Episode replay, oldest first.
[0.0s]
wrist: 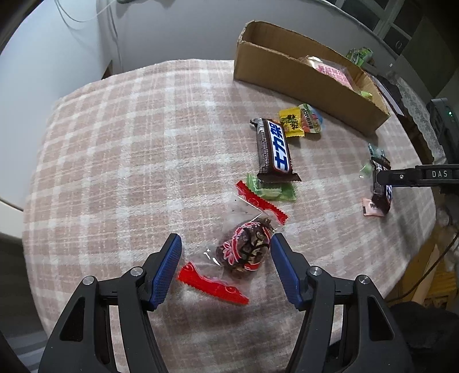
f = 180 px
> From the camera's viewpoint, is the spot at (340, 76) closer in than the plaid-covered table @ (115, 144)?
No.
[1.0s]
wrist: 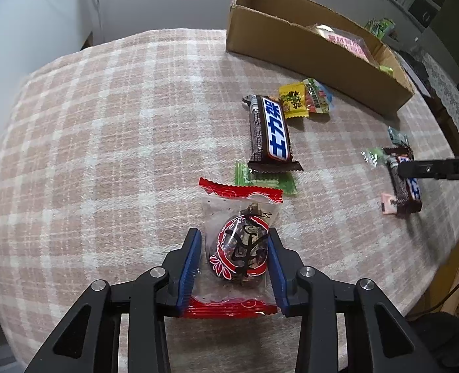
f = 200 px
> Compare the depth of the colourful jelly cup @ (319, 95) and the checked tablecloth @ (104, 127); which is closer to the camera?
The checked tablecloth.
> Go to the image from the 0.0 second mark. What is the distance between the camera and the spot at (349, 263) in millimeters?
About 143 millimeters.
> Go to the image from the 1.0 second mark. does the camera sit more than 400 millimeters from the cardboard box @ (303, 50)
No.
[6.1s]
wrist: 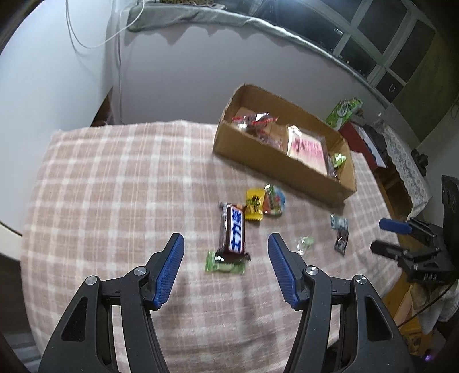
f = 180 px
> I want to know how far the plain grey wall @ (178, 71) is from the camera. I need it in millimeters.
About 542 millimeters.
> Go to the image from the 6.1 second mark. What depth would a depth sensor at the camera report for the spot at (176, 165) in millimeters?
About 248 millimeters.
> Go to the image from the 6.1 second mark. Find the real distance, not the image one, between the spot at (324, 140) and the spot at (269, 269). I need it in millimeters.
About 269 millimeters.
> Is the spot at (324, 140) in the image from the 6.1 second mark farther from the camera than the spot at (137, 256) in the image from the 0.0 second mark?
Yes.
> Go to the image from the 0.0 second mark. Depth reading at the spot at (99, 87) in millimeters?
About 186 millimeters.
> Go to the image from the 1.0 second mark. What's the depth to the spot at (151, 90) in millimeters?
About 169 millimeters.
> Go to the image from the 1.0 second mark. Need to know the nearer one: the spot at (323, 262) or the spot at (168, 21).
The spot at (323, 262).
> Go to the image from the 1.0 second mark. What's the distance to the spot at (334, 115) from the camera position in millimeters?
About 196 millimeters.
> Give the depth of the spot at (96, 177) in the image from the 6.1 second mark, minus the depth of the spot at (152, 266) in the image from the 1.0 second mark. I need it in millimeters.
84 millimeters.
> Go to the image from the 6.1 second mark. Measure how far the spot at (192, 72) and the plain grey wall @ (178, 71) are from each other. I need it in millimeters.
About 55 millimeters.
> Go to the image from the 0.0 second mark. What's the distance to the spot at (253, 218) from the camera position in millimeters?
About 137 millimeters.
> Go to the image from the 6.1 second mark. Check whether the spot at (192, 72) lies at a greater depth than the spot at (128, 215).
Yes.
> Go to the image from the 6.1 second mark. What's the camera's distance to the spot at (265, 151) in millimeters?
About 237 millimeters.
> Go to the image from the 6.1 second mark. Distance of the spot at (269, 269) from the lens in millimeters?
About 209 millimeters.
